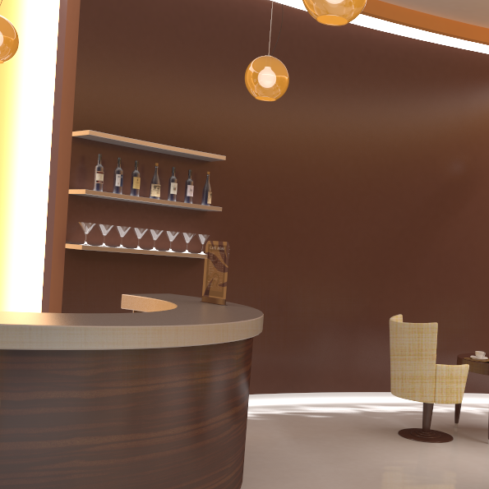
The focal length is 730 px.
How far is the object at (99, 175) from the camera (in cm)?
569.6
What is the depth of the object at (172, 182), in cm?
618.5
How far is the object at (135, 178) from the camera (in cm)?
594.2
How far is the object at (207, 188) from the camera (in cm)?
641.0
